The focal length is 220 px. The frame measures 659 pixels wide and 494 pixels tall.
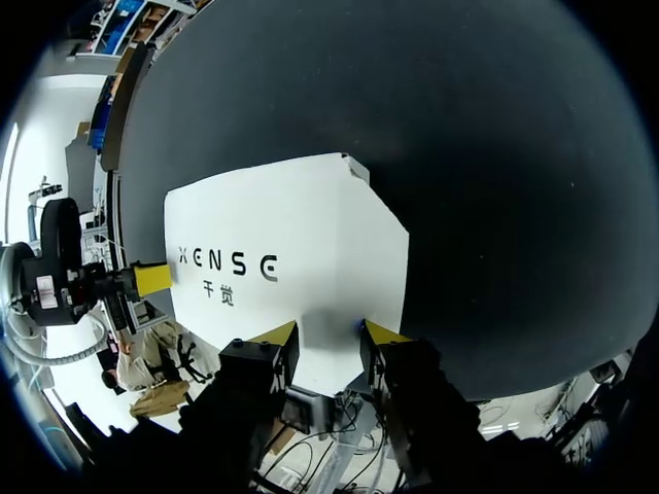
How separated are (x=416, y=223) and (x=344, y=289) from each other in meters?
0.059

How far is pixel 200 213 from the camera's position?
0.485 feet

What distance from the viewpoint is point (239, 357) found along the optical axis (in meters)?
0.066

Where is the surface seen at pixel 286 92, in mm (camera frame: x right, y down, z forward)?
(-38, -130, 144)

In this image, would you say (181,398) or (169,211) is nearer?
(169,211)

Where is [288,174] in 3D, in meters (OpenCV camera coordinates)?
(-0.023, -0.039, 0.110)

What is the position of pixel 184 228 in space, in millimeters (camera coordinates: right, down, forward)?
(-131, -17, 160)

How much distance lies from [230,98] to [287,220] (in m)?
0.176

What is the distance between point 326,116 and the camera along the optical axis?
0.135 m

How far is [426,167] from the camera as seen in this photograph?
0.115 metres

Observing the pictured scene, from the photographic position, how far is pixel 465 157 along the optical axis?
103 mm

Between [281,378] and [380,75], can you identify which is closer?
[281,378]

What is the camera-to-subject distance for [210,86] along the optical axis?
0.183 metres

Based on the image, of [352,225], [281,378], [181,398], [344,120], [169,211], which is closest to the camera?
[281,378]

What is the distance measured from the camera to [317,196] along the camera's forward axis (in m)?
0.105

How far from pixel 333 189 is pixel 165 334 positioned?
96.74 inches

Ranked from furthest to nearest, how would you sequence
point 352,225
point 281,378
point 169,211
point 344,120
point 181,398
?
point 181,398 → point 169,211 → point 344,120 → point 352,225 → point 281,378

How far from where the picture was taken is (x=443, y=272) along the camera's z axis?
11.9 cm

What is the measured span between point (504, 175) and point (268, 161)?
6.69 inches

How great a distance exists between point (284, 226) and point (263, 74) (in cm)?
16.4

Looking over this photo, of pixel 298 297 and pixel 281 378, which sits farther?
pixel 298 297

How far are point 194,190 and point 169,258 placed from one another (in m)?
0.085

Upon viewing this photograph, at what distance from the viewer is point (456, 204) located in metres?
0.111
